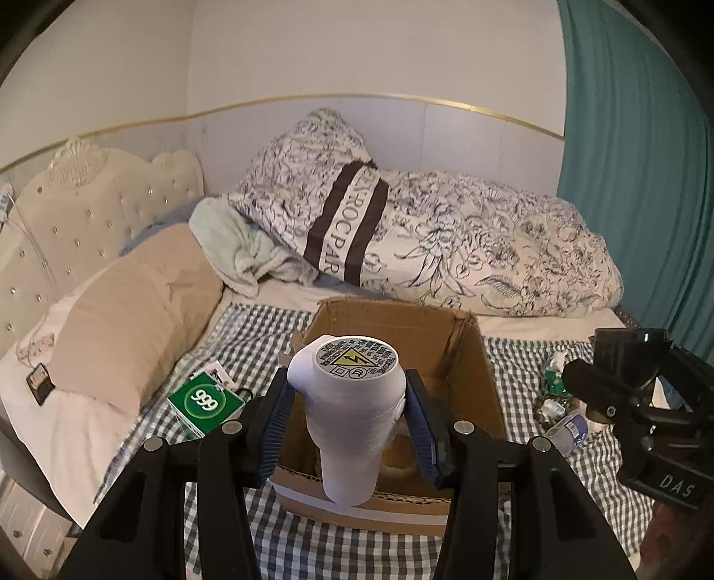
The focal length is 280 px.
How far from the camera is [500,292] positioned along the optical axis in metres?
0.58

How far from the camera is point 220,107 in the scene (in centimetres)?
112.0

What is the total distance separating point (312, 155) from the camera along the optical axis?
731 millimetres

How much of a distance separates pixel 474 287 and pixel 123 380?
0.70m

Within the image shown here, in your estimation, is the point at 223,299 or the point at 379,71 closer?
the point at 223,299

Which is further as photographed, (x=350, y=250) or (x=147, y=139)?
(x=147, y=139)

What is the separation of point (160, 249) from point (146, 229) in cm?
52.6

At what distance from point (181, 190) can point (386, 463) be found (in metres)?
1.55

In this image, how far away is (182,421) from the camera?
0.31 meters

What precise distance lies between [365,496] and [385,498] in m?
0.06

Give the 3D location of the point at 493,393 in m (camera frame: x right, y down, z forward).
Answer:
(0.161, 0.095, 0.258)

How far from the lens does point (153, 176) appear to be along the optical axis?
100.1cm

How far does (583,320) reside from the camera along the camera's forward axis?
0.59 meters

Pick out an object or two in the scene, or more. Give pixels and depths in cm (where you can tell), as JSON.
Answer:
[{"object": "open cardboard box", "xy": [464, 352], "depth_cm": 37.4}, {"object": "checked cloth", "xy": [601, 470]}, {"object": "upright white cylinder", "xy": [349, 429], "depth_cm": 9.6}]

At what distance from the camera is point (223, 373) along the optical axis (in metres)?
0.44

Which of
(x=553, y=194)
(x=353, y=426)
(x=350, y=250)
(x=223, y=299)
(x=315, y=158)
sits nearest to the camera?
(x=353, y=426)

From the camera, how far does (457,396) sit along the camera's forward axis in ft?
1.24

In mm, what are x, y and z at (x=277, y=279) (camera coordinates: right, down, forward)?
(-191, -74, 747)
